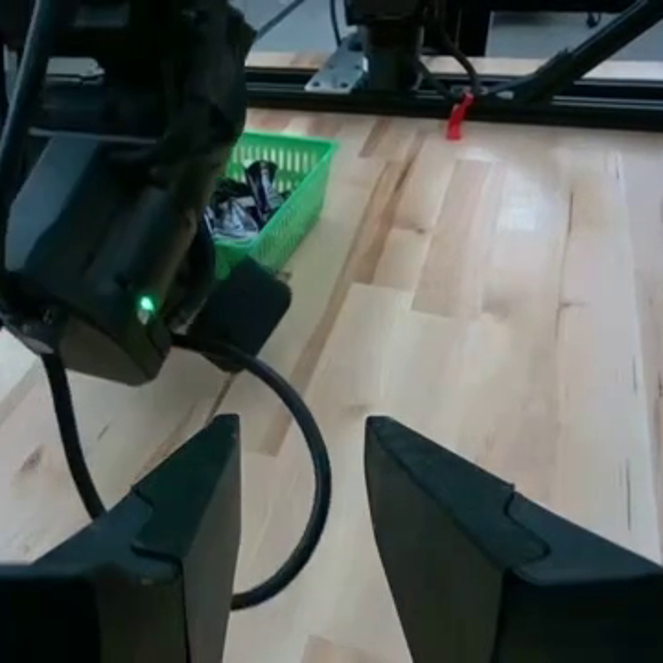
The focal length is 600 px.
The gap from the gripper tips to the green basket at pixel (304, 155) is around 394 millimetres.
